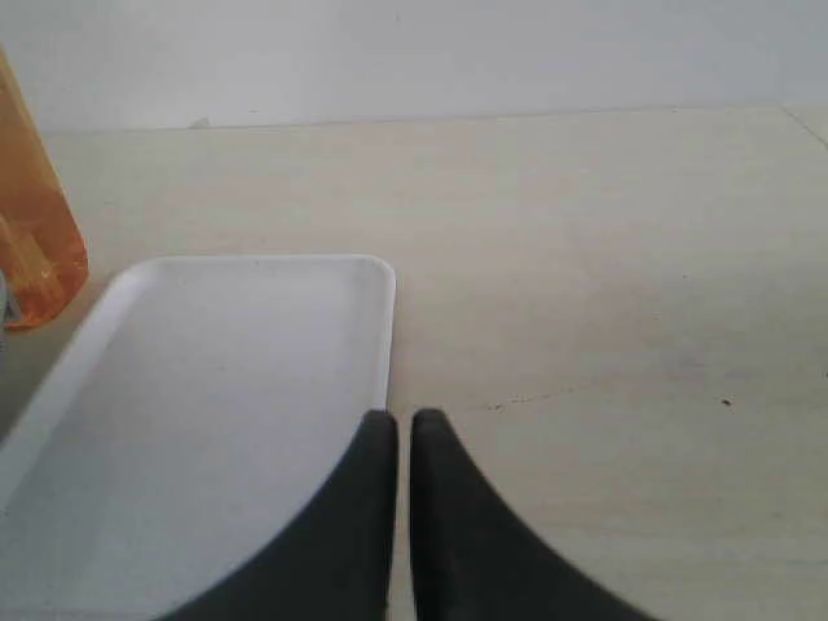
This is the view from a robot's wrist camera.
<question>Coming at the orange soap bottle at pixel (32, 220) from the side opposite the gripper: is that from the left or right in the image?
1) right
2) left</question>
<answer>2</answer>
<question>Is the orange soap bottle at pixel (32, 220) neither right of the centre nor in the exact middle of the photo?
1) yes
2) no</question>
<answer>1</answer>
